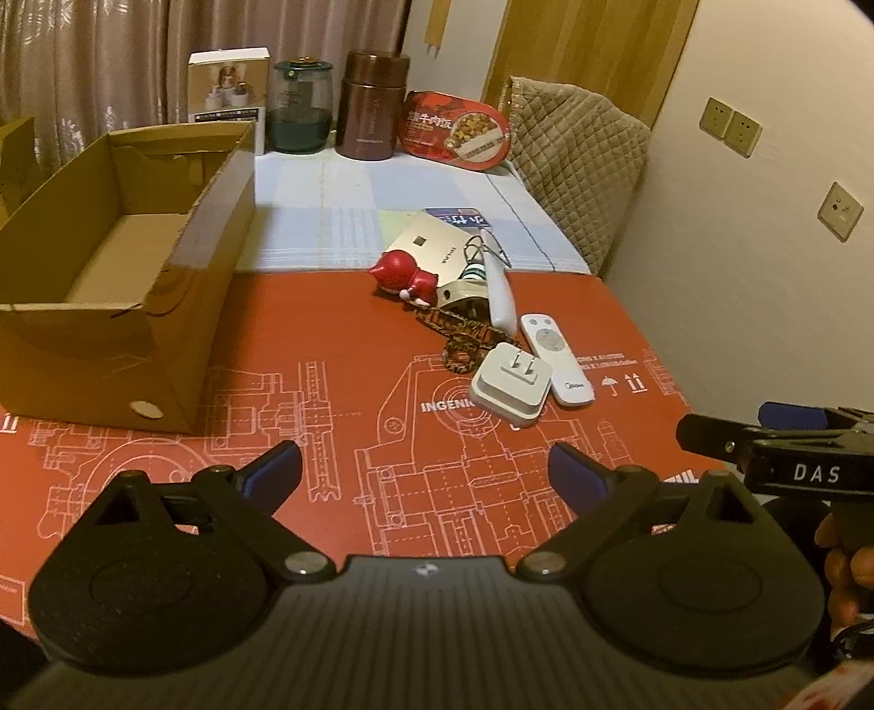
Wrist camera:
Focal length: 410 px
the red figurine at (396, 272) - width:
36 mm
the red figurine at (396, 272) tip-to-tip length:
72 mm
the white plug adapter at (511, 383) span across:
62 mm
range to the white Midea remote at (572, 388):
361 mm
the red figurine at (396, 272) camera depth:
401 mm
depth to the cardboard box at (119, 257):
379 mm
